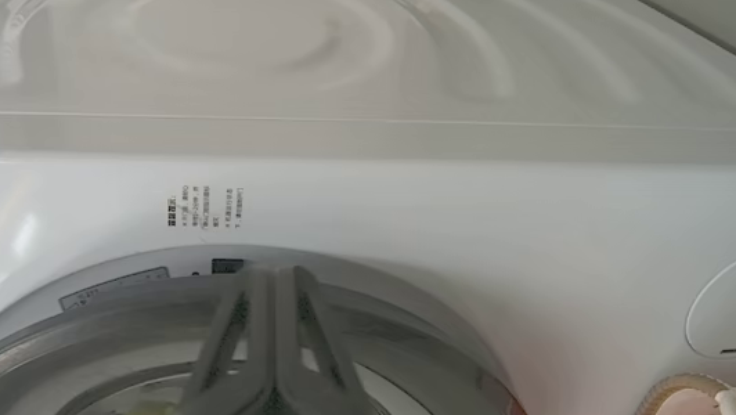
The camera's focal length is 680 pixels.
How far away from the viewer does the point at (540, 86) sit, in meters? 0.469 meters
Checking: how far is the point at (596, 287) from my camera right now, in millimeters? 462 millimeters
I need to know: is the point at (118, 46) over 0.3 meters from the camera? yep
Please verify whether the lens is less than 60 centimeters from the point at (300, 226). yep
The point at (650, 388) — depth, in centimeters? 53.6 centimeters
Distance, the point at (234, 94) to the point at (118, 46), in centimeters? 10.7 centimeters
